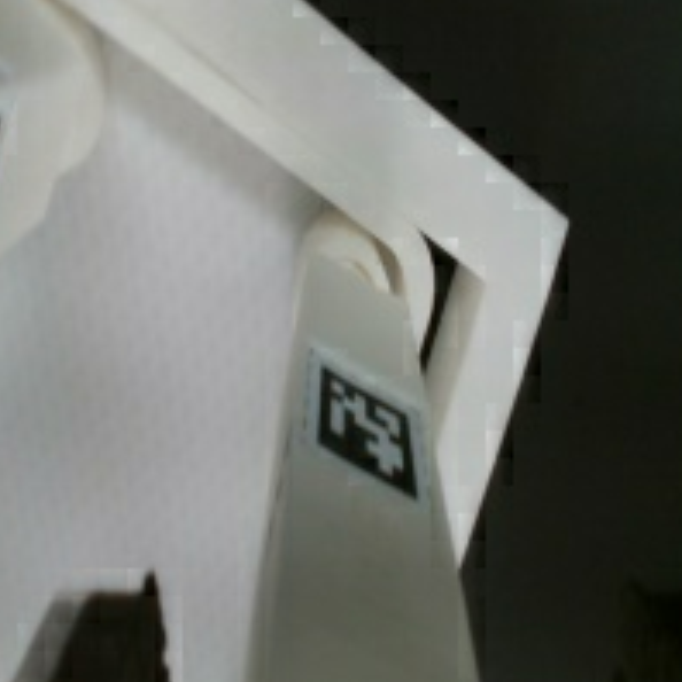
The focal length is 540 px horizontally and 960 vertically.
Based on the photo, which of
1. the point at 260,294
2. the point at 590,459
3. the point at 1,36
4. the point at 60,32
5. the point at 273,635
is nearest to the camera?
the point at 273,635

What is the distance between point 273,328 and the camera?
0.202 m

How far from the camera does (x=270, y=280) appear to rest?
0.653 feet

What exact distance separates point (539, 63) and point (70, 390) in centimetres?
18.1

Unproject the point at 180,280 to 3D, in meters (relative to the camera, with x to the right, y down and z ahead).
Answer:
(-0.058, -0.012, 0.197)

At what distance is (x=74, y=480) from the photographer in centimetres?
20.9

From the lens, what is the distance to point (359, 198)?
0.169 meters

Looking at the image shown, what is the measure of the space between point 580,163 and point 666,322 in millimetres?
53

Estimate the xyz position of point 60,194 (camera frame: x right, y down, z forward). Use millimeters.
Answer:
(-96, -28, 189)

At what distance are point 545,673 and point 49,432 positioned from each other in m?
0.211

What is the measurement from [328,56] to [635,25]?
113 millimetres

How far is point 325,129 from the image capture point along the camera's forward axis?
0.539 ft

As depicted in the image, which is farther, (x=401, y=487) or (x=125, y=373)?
(x=125, y=373)

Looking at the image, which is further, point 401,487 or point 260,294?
point 260,294

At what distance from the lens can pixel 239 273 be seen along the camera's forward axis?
19.8 centimetres

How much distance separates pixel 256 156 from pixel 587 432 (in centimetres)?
14.4

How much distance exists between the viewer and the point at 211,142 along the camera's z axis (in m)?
0.189

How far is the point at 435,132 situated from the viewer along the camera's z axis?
166 mm

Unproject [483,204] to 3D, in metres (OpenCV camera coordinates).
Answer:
(0.045, -0.024, 0.171)

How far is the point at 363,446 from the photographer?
104mm

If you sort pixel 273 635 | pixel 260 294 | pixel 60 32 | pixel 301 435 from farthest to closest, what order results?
1. pixel 260 294
2. pixel 60 32
3. pixel 301 435
4. pixel 273 635

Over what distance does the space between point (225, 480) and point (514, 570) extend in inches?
4.78

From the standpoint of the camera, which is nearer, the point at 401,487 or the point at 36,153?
the point at 401,487
